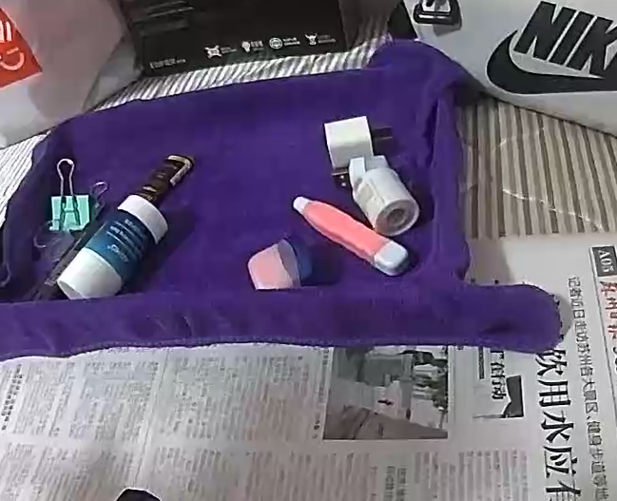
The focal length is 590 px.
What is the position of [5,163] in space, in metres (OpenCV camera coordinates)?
(-0.320, -0.098, 0.552)

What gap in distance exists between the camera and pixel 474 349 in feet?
0.929

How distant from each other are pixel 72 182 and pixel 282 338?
0.267 meters

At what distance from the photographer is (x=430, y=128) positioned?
1.243 feet

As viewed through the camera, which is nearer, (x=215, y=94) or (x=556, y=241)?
(x=556, y=241)

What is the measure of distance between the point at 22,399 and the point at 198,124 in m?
0.245

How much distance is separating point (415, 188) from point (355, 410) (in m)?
0.152

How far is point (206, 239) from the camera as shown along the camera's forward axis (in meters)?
0.380

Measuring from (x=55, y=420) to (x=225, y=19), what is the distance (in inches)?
14.68

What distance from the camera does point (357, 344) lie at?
30.1 cm

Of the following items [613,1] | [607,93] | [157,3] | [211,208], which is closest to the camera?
[613,1]

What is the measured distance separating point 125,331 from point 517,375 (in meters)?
0.218

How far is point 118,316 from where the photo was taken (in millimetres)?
318

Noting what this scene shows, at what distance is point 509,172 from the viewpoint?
1.200 feet

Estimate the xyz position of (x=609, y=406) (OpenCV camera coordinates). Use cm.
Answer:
(14.0, 7.2, 24.0)

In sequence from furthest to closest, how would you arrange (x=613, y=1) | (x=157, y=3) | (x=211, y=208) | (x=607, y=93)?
(x=157, y=3) → (x=211, y=208) → (x=607, y=93) → (x=613, y=1)

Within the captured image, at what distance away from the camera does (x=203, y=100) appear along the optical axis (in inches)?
17.79

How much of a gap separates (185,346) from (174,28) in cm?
33.8

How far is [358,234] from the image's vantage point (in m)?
0.333

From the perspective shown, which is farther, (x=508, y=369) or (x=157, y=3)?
(x=157, y=3)

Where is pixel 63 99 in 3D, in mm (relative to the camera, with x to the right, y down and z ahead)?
(-248, -154, 536)

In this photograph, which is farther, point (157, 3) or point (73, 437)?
point (157, 3)

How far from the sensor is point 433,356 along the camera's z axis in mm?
287
